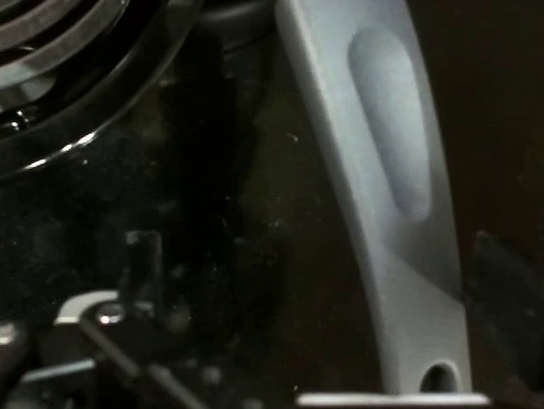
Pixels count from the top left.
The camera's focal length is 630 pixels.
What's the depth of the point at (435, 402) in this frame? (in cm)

10.0 centimeters.

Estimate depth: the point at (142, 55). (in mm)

230 millimeters.

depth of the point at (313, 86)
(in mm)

156 millimeters.

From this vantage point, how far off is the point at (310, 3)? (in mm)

156 millimeters.

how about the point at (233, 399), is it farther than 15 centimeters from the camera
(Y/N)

N.

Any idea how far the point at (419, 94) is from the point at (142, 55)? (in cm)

10.9 centimeters.

